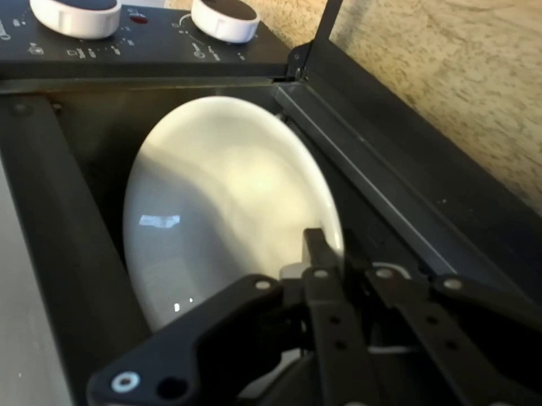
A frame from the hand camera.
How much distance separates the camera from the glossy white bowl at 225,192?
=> It's about 208 mm away.
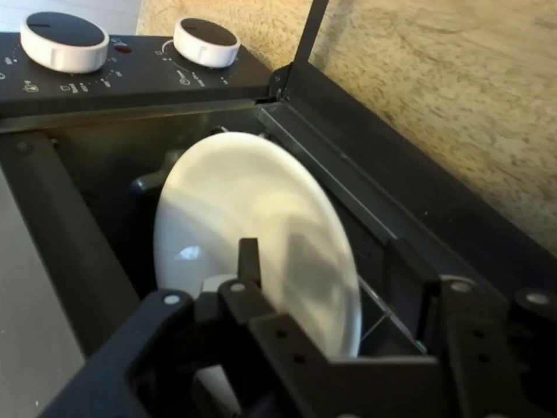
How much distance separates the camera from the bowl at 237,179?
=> It's about 192 mm away.
